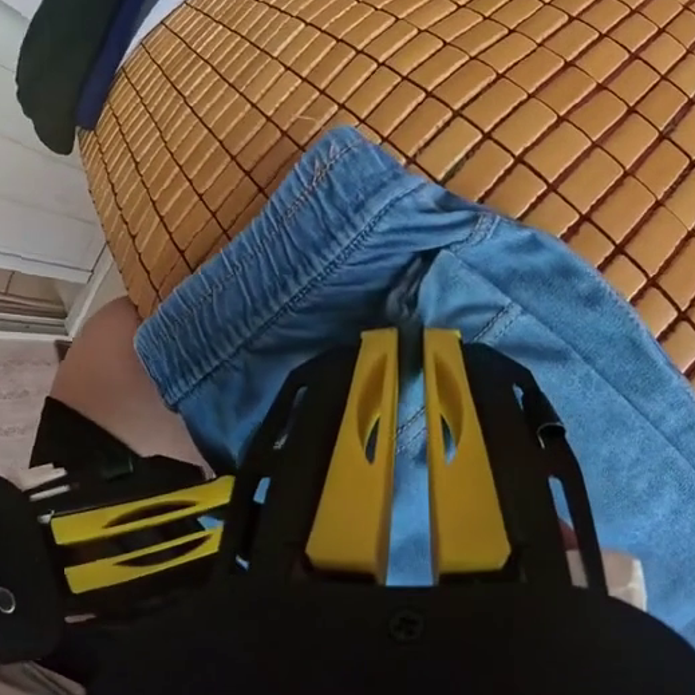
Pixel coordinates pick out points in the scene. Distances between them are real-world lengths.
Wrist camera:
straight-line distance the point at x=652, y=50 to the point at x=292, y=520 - 32 cm
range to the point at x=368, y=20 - 23 cm
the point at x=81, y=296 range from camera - 131 cm
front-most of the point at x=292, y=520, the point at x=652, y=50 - the point at x=292, y=520
